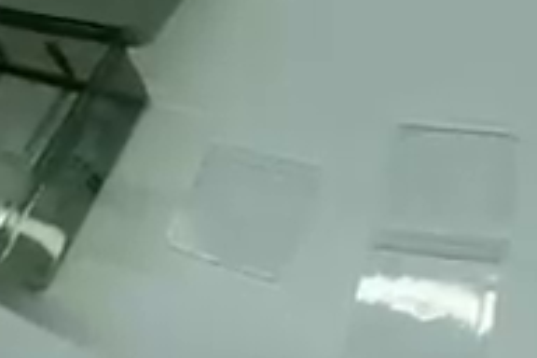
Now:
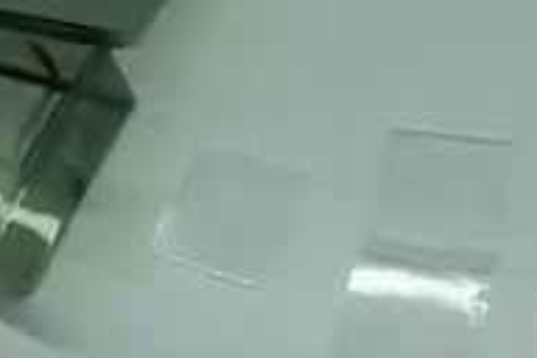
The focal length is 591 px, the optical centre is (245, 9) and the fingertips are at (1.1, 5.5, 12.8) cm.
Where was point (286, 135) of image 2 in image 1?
[298, 132]
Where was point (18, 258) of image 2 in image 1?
[33, 254]
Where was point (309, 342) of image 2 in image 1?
[321, 333]
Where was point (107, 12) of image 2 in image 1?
[122, 12]
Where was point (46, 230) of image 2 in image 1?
[62, 226]
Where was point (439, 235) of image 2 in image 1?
[448, 226]
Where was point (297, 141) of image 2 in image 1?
[309, 137]
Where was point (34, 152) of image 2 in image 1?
[51, 150]
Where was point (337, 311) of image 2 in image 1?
[349, 302]
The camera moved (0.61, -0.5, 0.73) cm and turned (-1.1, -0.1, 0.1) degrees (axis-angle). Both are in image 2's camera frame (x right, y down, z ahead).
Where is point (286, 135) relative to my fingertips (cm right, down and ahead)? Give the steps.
Match in image 1: (298, 132)
Lens distortion: small
With the camera's turn undone = (298, 132) rotated by (1.1, 0.1, -0.1) degrees = (299, 120)
Parallax in y = 120 - 135 = -15 px
Pixels from centre = 120 - 9 = 111 px
Depth = (focal length * move down - pixels from centre * move ahead) / parallax = (591 * (-0.5) - 111 * 0.73) / (-15) = (-295.5 - 81.03) / (-15) = -376.53 / (-15) = 25.1 cm
Right of the camera = (x - centre x) * depth / focal length = (286 - 245) * 25.1 / 591 = 1.7 cm
Down from the camera = (y - centre y) * depth / focal length = (135 - 9) * 25.1 / 591 = 5.4 cm
Offset = (right, down, depth) - fingertips = (1.7, 5.4, 25.1) - (1.1, 5.5, 12.8) = (0.6, -0.1, 12.3) cm
If I closed now, would that point be between the fingertips? no
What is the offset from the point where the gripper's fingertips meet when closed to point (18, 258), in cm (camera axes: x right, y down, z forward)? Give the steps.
Match in image 1: (33, 254)
Lens distortion: too large to triangulate
Estimated depth: about 20.6 cm
Right of the camera: about -9.0 cm
Down from the camera: about 9.8 cm
Offset = (right, down, depth) - fingertips = (-9.0, 9.8, 20.6) - (1.1, 5.5, 12.8) = (-10.1, 4.3, 7.8) cm
If I closed now, would that point be between the fingertips? no
